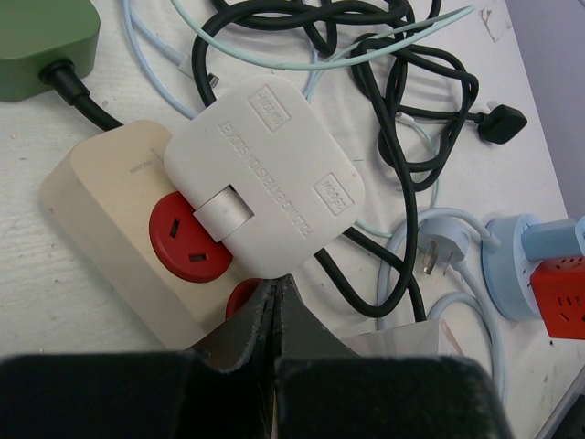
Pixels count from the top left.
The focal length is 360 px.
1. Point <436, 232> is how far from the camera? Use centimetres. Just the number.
24.8
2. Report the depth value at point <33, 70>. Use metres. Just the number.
0.127
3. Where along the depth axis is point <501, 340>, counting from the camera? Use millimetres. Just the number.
303
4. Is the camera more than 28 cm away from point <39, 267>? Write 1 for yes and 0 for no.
0
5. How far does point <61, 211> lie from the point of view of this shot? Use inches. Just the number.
4.9
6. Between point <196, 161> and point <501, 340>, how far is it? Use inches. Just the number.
11.9
